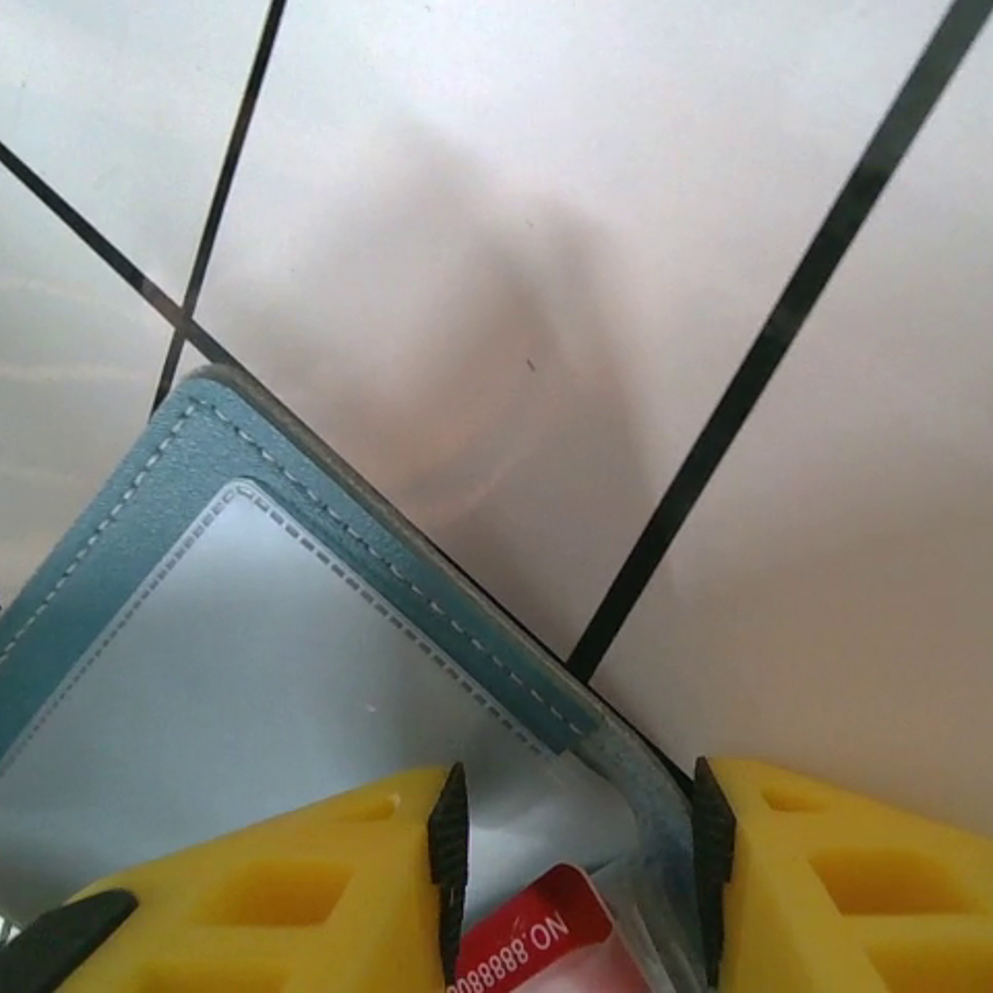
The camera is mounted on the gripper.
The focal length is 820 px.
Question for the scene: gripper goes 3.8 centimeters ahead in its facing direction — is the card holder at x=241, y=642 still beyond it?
No

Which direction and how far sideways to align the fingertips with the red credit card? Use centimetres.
It comes to 0.3 centimeters to the left.

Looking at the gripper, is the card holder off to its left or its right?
Left, as far as I can tell.

